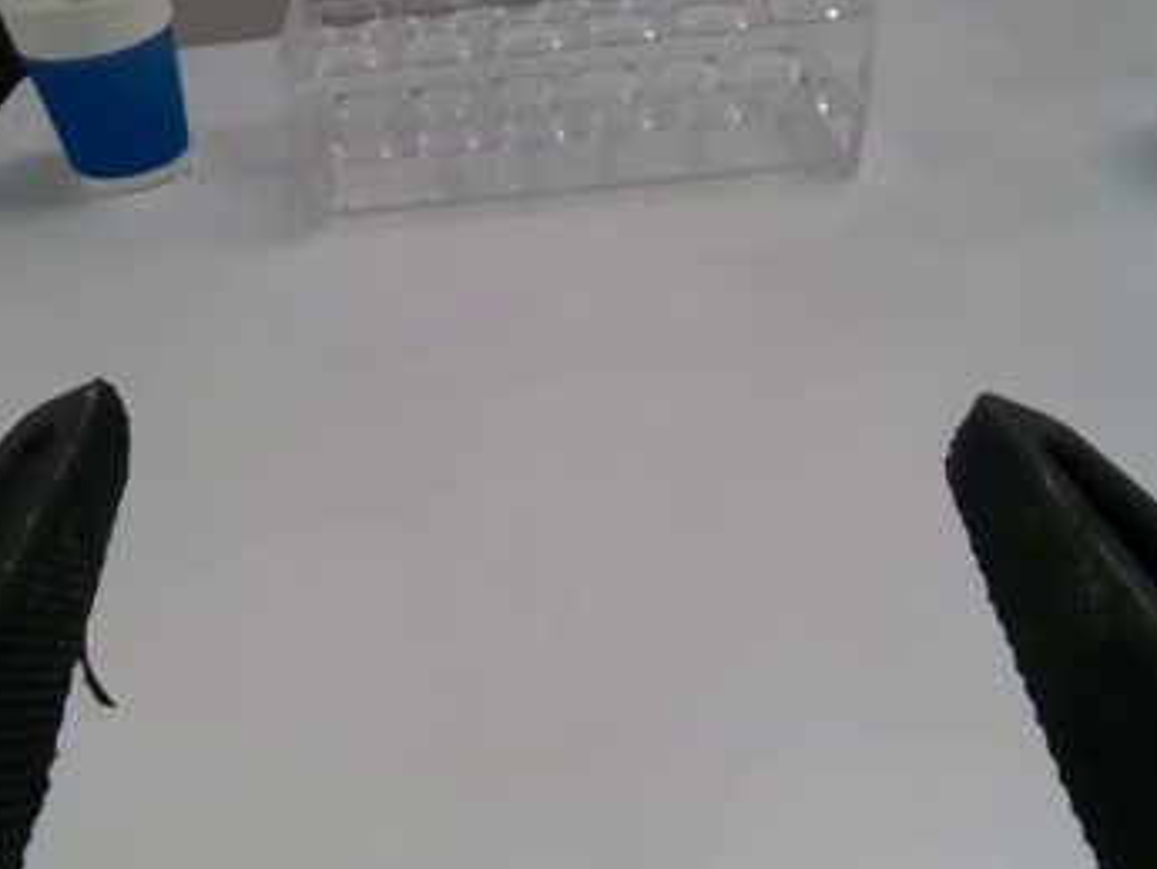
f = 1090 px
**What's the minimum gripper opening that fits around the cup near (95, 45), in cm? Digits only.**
6.4

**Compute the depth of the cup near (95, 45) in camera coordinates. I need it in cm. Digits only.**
46.8

